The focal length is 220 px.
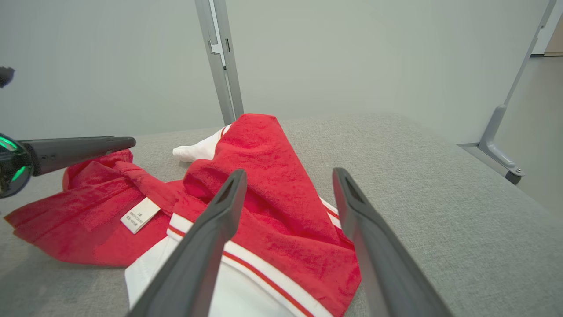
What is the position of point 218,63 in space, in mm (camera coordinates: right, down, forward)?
(-183, -286, 651)

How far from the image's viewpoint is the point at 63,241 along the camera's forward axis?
195mm

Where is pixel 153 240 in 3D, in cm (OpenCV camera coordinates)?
(-11.7, 7.7, 20.0)

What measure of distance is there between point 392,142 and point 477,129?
78.2cm

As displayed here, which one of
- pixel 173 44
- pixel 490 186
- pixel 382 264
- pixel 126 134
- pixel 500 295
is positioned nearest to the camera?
pixel 382 264

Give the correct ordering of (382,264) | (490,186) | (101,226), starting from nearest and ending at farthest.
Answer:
(382,264) < (101,226) < (490,186)

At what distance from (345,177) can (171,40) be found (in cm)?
69.7

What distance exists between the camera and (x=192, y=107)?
71.2cm

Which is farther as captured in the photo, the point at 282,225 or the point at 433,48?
the point at 433,48

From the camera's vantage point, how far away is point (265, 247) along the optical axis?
0.184 m

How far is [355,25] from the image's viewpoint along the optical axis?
24.50 inches

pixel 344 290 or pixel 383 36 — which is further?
pixel 383 36

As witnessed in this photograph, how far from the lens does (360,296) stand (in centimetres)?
17.0

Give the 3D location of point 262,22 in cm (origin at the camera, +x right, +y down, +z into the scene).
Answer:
(-4.7, -38.2, 60.6)

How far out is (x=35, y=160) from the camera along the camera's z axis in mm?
150

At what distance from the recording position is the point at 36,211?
0.194m

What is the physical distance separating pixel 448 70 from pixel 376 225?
884 millimetres

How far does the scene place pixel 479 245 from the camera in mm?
197

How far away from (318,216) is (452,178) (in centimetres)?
20.7

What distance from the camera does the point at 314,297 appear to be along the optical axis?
6.33 inches

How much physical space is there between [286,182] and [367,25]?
2.077 ft

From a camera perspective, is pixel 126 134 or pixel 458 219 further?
pixel 126 134

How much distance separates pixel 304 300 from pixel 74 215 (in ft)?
0.758
